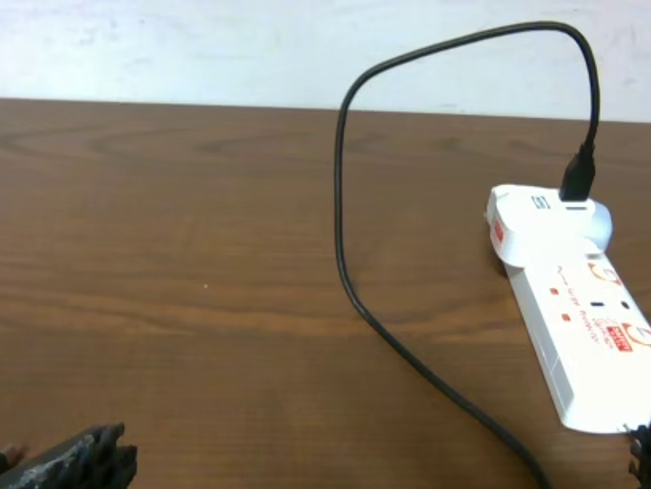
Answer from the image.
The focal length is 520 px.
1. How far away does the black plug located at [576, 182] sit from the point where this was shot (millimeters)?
Maybe 307 millimeters.
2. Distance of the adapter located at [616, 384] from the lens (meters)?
0.238 meters or so.
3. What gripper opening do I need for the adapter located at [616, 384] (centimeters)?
It's about 5.7 centimeters across.
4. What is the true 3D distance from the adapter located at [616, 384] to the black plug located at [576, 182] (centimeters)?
Just about 12.8 centimeters.
